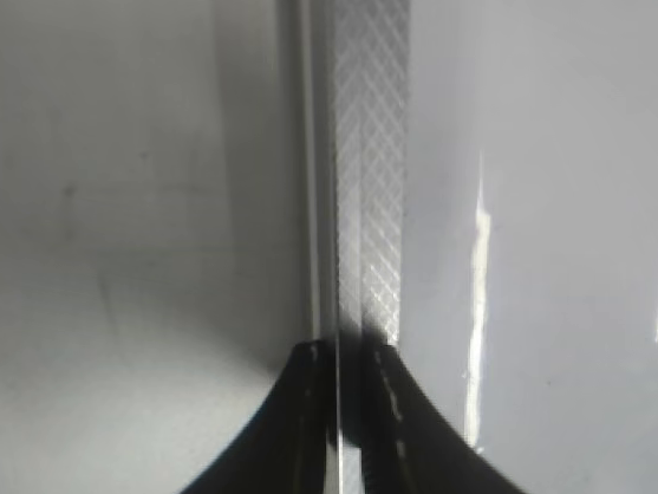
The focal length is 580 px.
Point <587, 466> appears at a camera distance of 6.4in.
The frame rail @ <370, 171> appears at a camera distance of 4.3in.
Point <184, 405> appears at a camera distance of 5.0in.
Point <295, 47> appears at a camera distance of 4.2in.
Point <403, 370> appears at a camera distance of 4.2in.
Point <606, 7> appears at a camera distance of 4.7in.
